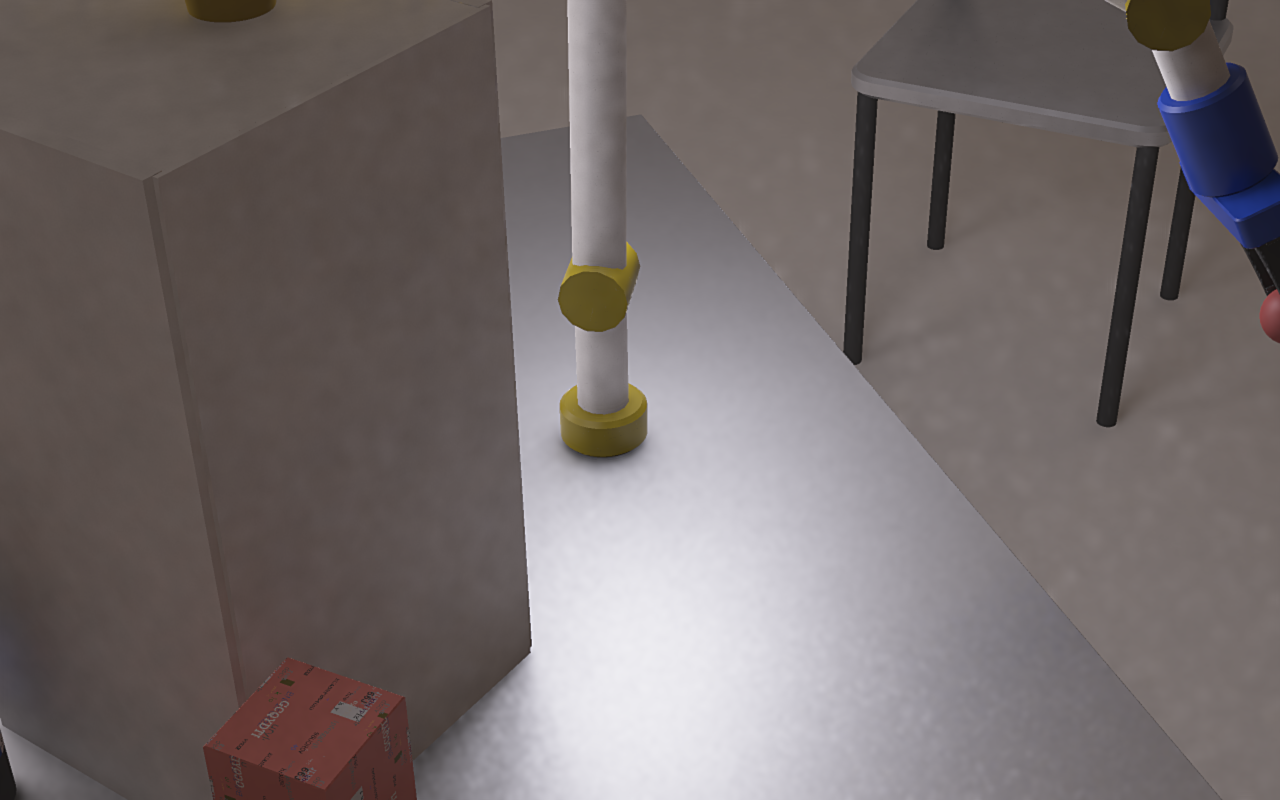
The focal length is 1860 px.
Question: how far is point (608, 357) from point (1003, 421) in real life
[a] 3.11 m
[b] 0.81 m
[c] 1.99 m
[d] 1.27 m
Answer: [d] 1.27 m

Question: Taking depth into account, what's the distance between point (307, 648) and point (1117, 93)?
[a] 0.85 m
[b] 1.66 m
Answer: [b] 1.66 m

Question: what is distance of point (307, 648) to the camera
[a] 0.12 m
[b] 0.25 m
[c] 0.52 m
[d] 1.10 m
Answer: [d] 1.10 m

